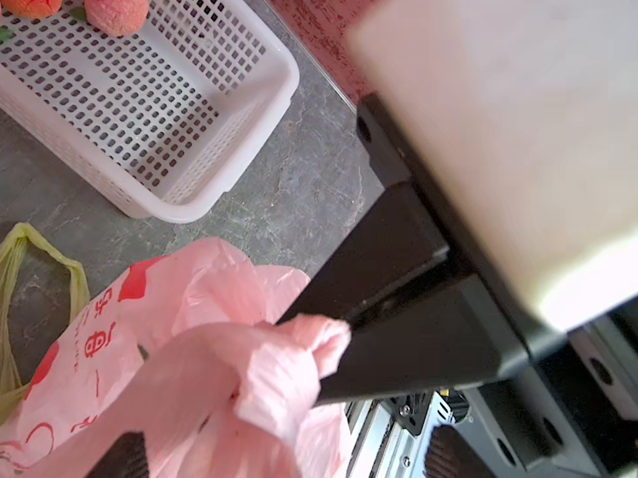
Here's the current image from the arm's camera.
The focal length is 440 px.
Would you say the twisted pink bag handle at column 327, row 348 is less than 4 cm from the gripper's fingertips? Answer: yes
